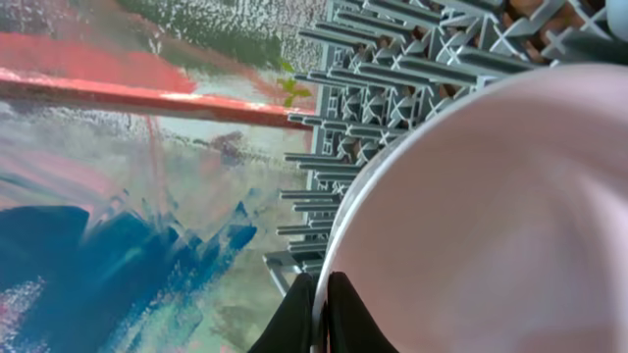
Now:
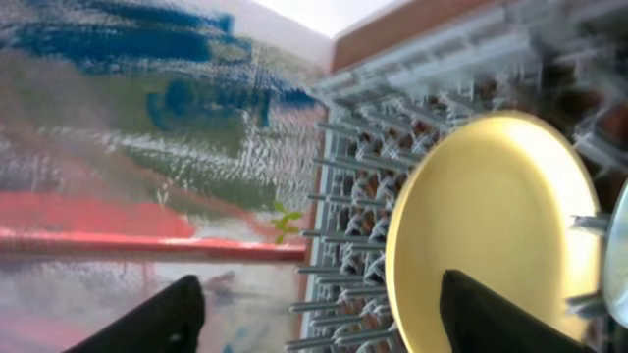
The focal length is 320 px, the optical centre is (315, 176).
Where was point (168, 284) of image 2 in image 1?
[174, 139]
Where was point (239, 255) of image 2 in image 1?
[245, 115]
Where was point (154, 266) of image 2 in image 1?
[158, 119]
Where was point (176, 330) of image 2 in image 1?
on the gripper
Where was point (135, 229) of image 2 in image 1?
[133, 81]
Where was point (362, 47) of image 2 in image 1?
out of view
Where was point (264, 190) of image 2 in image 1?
[267, 45]
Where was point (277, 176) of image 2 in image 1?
[281, 28]
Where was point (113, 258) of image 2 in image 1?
[116, 108]
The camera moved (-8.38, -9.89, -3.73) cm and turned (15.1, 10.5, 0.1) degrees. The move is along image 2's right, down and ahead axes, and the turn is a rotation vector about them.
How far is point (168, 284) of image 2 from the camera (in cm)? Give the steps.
Match in image 1: (174, 139)
Lens distortion: small
Without the rotation = (174, 139) rotated by (-15.1, -10.5, -0.1) degrees = (96, 225)
Disparity in x = 96 - 168 = -72 px
Pixels from centre = 96 - 315 = -219 px
Depth = (focal length · move right - pixels from centre · move ahead) / disparity = (320 · (-8.38) - (-219) · (-3.73)) / (-72) = (-2681.6 - 816.87) / (-72) = -3498.47 / (-72) = 48.6 cm
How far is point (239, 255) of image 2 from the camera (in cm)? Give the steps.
Match in image 1: (245, 115)
Lens distortion: small
Without the rotation = (245, 115) rotated by (-15.1, -10.5, -0.1) degrees = (182, 199)
Disparity in x = 182 - 239 = -57 px
Pixels from centre = 182 - 315 = -133 px
Depth = (focal length · move right - pixels from centre · move ahead) / disparity = (320 · (-8.38) - (-133) · (-3.73)) / (-57) = (-2681.6 - 496.09) / (-57) = -3177.69 / (-57) = 55.7 cm
